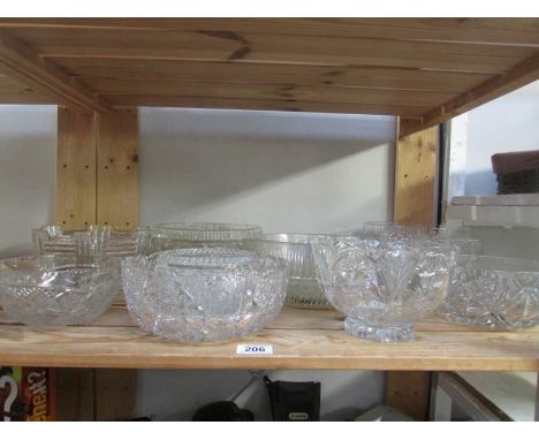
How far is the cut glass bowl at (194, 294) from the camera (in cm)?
54.4
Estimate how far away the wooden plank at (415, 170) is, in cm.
105.2
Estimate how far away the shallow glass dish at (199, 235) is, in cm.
78.0
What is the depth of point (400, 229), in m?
0.885
